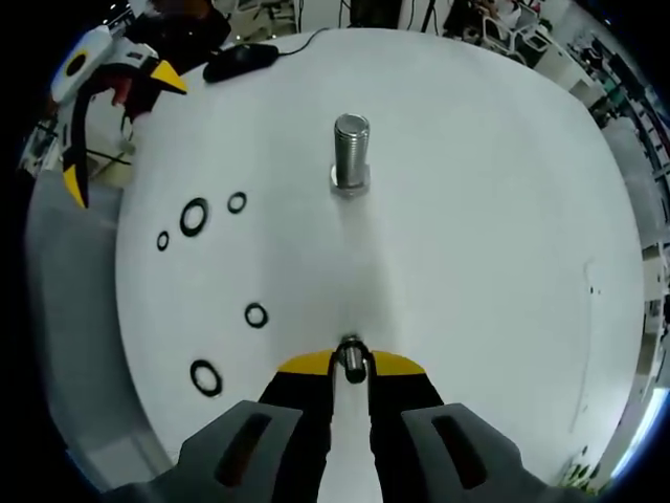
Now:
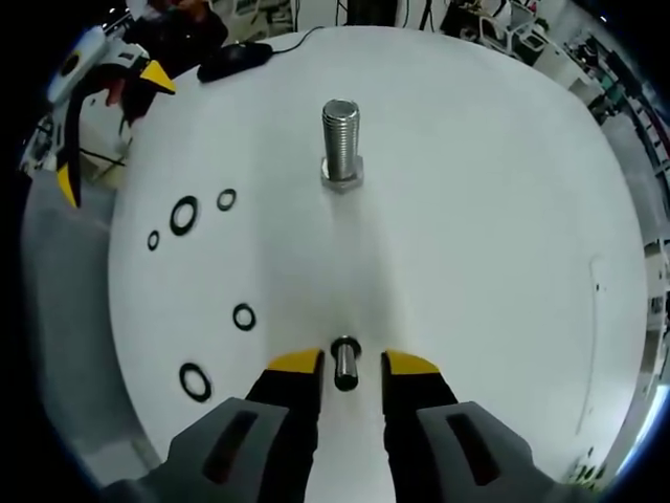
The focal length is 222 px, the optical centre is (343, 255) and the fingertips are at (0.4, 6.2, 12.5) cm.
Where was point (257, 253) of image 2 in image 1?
[267, 255]
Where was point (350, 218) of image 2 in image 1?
[356, 223]
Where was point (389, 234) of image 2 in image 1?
[393, 238]
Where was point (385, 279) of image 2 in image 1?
[388, 282]
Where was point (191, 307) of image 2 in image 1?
[202, 306]
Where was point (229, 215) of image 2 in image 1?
[240, 217]
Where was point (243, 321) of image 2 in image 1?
[255, 319]
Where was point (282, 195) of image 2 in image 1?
[291, 199]
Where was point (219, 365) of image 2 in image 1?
[230, 360]
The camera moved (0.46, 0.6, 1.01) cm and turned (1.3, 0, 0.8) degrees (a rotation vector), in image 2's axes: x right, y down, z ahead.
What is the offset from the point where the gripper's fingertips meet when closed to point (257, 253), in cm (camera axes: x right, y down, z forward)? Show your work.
In image 1: (267, 255)
Lens distortion: too large to triangulate
Depth ≈ 14.7 cm
Right of the camera ≈ -6.0 cm
Down from the camera ≈ -0.2 cm
From the fingertips = (right, down, depth) − fingertips = (-6.0, -0.2, 14.7) − (0.4, 6.2, 12.5) = (-6.4, -6.4, 2.2) cm
Between the fingers? no
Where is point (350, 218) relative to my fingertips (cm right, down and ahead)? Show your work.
In image 1: (356, 223)
Lens distortion: small
Without the rotation = (356, 223) rotated by (-1.3, 0, -0.8) degrees = (356, 228)
Parallax in y = 228 − 218 = 10 px
Pixels from centre = 228 − 255 = -27 px
Depth = (focal length × move down − pixels from centre × move ahead) / parallax = (222 × 0.6 − (-27) × 1.01) / 10 = (133.2 − (-27.27)) / 10 = 160.47 / 10 = 16.0 cm
Right of the camera = (x − centre x) × depth / focal length = (350 − 343) × 16.0 / 222 = 0.5 cm
Down from the camera = (y − centre y) × depth / focal length = (218 − 255) × 16.0 / 222 = -2.7 cm
From the fingertips = (right, down, depth) − fingertips = (0.5, -2.7, 16.0) − (0.4, 6.2, 12.5) = (0.1, -8.9, 3.5) cm
Between the fingers? no
